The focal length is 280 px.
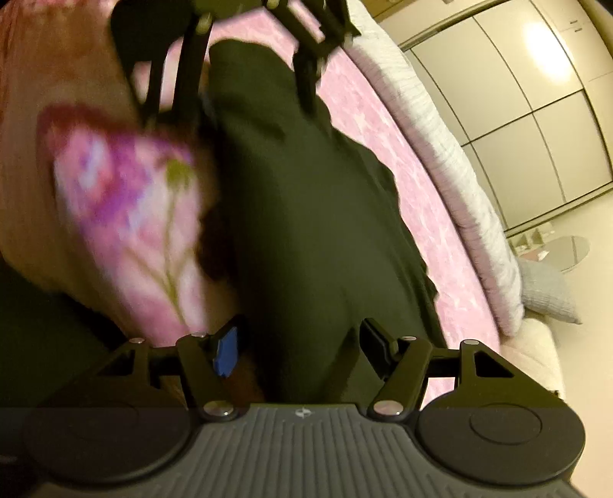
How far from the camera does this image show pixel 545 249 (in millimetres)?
1601

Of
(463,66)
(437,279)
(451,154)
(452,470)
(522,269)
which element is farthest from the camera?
(463,66)

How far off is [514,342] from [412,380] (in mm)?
1281

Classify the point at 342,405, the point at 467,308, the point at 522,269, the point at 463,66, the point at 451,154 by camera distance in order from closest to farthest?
1. the point at 342,405
2. the point at 467,308
3. the point at 451,154
4. the point at 522,269
5. the point at 463,66

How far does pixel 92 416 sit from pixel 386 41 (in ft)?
3.884

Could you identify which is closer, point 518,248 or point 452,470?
point 452,470

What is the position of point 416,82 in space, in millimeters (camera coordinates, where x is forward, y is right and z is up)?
(844, 419, 635)

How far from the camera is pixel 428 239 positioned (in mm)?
556

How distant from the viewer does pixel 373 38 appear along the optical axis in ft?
2.461

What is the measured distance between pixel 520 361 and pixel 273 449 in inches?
49.56

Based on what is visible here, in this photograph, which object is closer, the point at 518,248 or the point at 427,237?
the point at 427,237

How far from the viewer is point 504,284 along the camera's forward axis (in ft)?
3.004

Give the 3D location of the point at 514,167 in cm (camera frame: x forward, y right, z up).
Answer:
(172.6, 168.4, 70.7)

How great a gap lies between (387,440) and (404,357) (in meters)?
0.037

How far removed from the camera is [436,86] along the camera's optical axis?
1642mm

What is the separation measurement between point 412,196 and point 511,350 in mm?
887

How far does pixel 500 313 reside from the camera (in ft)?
3.100

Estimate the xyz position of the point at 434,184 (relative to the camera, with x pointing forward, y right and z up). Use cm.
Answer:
(87.3, 44.8, 24.4)

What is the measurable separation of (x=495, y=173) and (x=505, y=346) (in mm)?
1515

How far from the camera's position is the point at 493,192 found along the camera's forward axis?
191.2cm

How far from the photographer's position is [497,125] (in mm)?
1617

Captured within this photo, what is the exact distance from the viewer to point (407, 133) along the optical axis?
80.9 cm

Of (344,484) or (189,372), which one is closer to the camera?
(344,484)
